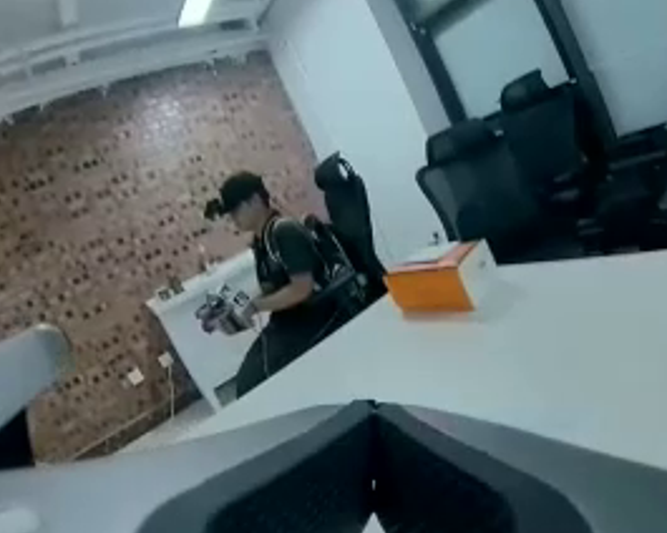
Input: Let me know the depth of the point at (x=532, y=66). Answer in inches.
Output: 69.7 in, roughly.
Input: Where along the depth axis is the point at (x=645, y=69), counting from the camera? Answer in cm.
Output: It's roughly 133.7 cm from the lens.
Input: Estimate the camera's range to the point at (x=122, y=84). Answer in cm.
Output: About 251.7 cm.
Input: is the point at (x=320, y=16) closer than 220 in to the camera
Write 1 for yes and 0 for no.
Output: 1
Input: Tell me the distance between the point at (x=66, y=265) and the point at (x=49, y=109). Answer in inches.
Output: I'd say 43.7 in.
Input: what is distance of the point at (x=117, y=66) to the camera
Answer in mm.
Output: 2399 mm or so.
